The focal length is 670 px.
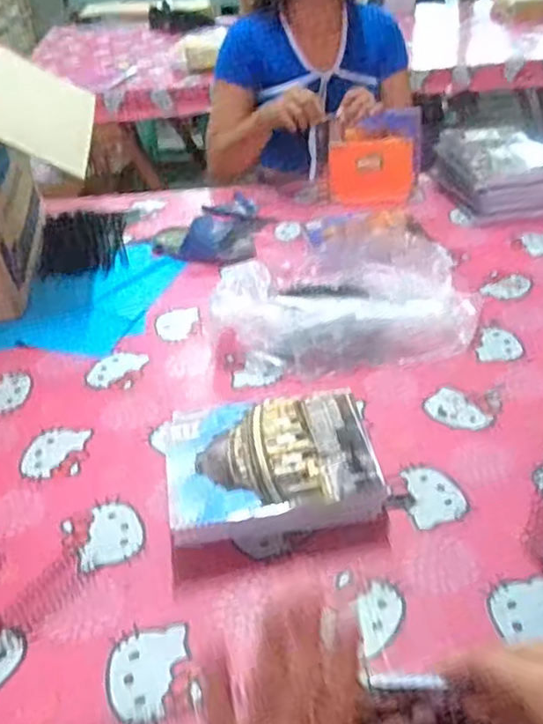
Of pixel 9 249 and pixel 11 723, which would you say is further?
pixel 9 249

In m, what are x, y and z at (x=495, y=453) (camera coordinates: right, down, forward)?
(0.244, 0.099, 0.723)

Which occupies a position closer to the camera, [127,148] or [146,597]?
[146,597]

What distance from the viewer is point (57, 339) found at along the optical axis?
3.188ft

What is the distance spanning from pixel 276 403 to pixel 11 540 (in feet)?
0.964

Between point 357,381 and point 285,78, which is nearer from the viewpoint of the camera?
point 357,381

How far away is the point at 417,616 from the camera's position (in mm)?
577

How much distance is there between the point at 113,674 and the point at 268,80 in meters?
1.197

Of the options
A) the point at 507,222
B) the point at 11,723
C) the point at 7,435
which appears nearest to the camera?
the point at 11,723

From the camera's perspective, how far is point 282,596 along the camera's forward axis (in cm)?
60.2

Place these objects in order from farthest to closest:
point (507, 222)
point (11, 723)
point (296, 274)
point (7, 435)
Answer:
point (507, 222), point (296, 274), point (7, 435), point (11, 723)

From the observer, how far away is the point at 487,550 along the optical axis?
62.3 cm

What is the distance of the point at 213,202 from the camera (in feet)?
4.492

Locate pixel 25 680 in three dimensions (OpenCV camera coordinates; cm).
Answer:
(-19.6, 25.5, 56.0)

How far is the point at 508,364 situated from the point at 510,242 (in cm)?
37.2

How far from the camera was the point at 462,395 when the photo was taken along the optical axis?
0.809 meters

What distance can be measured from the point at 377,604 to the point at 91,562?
26.8cm

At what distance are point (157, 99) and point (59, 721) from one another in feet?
6.657

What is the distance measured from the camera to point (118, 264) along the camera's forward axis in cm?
114.3

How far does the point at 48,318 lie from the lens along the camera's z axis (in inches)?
40.02

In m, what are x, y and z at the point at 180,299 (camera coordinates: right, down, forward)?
(-0.139, -0.096, 1.046)

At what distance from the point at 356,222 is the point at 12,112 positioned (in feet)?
1.854

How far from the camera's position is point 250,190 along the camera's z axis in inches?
54.16
